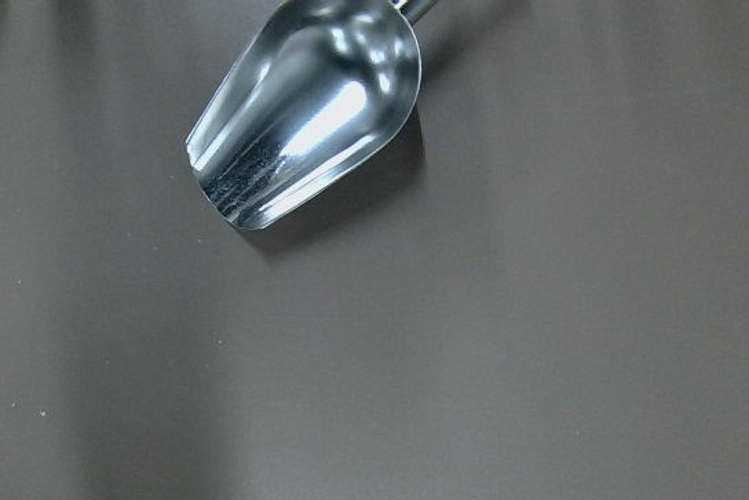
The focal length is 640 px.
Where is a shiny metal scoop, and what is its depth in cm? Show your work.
Location: (318, 92)
Endpoints: (248, 45), (379, 149)
Apparent size = sqrt((379 - 248)^2 + (149 - 45)^2) = 167 px
Physical size: about 9.4 cm
Depth = focal length * physical size / apparent size = 640 * 9.4 / 167 = 36.0 cm
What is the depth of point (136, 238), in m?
0.394
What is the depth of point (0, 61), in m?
0.402
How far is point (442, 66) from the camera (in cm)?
38.5
